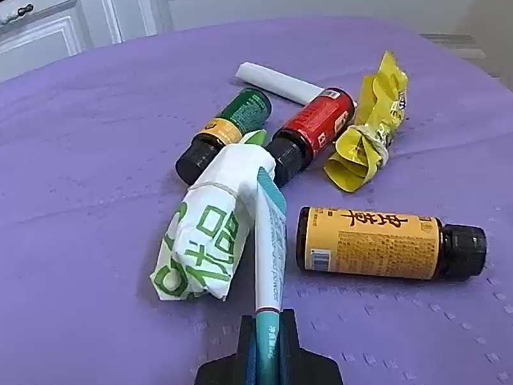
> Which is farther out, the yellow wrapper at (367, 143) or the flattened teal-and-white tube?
The yellow wrapper is more distant.
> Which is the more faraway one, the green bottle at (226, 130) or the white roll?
The white roll is the farther one.
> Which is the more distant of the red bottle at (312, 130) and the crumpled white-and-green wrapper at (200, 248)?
I'd go with the red bottle.
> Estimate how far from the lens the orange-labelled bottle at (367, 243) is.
5.2 in.
